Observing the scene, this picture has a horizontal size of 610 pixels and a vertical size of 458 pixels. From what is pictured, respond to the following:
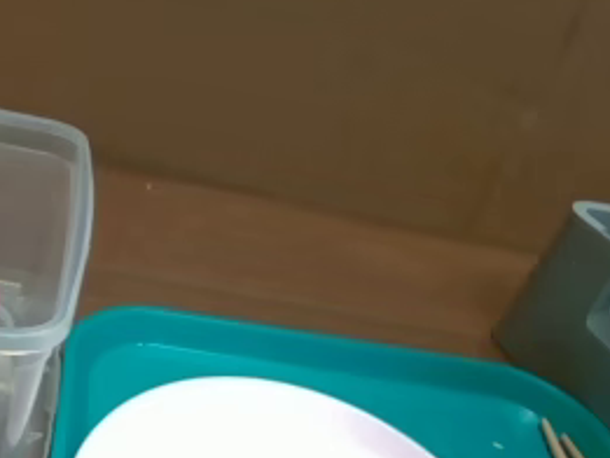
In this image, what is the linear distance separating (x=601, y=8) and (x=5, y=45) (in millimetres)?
443

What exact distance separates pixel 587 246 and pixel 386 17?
0.724 ft

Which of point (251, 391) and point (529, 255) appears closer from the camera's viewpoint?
point (251, 391)

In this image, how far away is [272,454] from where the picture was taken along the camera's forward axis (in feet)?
1.145

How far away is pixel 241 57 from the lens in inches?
22.97

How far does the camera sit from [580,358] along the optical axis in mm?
480

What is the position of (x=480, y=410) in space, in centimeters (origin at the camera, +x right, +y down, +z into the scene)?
(9.7, 10.4, 45.0)

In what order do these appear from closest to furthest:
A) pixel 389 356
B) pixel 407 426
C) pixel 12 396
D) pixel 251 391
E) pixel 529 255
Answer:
pixel 12 396 → pixel 251 391 → pixel 407 426 → pixel 389 356 → pixel 529 255

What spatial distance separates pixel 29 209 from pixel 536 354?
0.328 metres

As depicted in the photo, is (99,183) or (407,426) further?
(99,183)

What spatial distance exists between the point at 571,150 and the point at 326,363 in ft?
1.100

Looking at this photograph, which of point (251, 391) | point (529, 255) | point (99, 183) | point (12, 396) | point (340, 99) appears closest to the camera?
point (12, 396)

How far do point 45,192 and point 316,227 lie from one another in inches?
11.15

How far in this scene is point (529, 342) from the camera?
0.518m

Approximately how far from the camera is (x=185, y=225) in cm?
55.1

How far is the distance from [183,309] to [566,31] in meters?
0.368

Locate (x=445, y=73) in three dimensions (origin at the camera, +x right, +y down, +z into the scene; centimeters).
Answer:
(10.3, -11.8, 61.8)

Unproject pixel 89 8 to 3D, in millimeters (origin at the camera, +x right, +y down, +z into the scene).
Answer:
(-158, -162, 547)

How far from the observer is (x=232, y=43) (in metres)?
0.578

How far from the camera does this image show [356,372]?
44.1 centimetres

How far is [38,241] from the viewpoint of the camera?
0.381 metres

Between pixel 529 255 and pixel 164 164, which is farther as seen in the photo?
pixel 529 255

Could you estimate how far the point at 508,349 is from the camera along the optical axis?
53.3 centimetres
